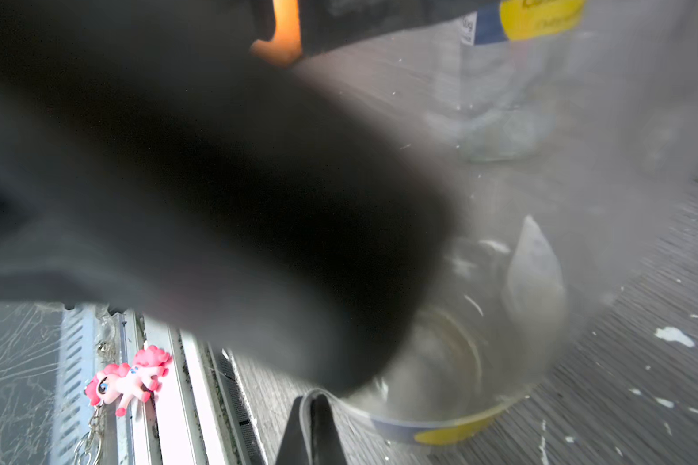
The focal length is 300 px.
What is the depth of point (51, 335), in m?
0.291
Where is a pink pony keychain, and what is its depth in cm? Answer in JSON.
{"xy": [130, 380], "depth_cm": 21.1}
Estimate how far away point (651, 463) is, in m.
0.112
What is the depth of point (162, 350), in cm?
22.5
